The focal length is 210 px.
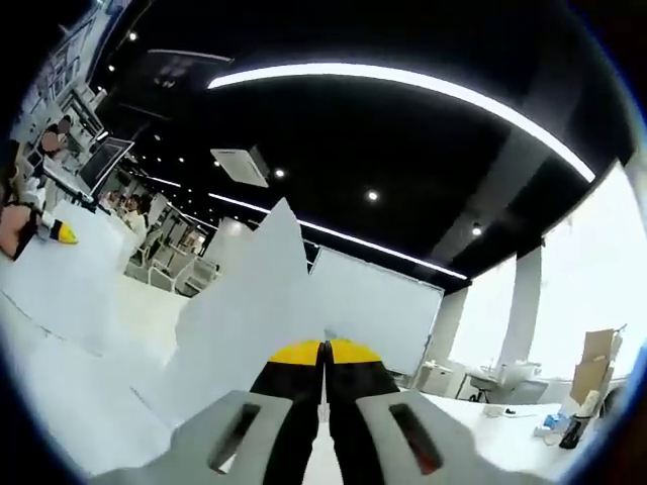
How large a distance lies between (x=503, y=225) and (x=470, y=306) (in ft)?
6.499

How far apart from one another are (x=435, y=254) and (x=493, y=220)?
1.606 meters

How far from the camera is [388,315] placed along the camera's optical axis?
1243mm

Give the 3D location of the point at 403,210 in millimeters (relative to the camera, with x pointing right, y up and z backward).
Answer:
(1260, 546, -3163)

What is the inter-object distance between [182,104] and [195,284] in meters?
3.243

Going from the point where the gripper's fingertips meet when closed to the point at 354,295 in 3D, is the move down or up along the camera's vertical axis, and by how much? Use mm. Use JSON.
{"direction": "down", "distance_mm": 258}

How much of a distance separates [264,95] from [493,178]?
294.5 centimetres

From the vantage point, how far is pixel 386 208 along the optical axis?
10.826 feet

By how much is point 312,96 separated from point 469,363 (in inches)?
173.18

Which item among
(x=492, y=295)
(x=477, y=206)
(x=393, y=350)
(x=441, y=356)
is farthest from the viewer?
(x=441, y=356)

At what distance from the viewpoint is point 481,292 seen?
126.87 inches

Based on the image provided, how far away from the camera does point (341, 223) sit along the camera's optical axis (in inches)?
171.78

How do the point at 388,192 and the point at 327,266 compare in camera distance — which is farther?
the point at 388,192

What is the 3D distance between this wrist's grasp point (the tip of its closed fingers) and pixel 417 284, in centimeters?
135.2

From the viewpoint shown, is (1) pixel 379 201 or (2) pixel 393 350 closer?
(2) pixel 393 350

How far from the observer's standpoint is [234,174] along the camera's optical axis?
138.82 inches

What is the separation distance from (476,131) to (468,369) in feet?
9.256

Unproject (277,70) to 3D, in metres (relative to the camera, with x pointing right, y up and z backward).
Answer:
(-0.416, 1.576, -1.400)

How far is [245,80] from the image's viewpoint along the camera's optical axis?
61.87 inches

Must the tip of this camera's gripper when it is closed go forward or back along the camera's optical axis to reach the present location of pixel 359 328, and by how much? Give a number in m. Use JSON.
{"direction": "forward", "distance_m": 1.092}

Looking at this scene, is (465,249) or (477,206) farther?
(465,249)

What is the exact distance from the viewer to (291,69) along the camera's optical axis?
1.363 m

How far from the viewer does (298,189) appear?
12.525 ft

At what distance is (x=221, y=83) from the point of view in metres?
1.652

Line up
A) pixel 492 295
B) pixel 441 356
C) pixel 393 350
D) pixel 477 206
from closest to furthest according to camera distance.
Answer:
pixel 393 350, pixel 477 206, pixel 492 295, pixel 441 356

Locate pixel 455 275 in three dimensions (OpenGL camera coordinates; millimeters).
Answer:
(2838, -648, -3940)

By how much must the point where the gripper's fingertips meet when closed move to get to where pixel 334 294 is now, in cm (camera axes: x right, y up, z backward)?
(5.3, -25.0, -116.9)
